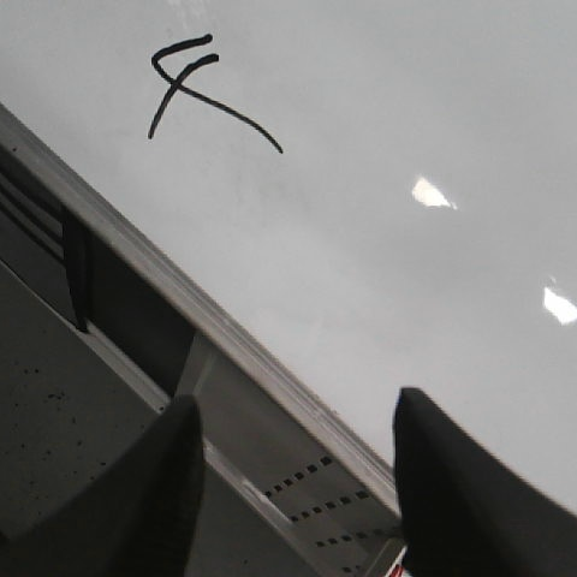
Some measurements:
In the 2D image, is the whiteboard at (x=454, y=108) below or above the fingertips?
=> Above.
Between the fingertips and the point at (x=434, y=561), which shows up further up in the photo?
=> The fingertips.
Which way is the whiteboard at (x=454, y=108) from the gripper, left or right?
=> right
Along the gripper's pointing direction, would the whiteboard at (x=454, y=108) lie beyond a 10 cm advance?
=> Yes.
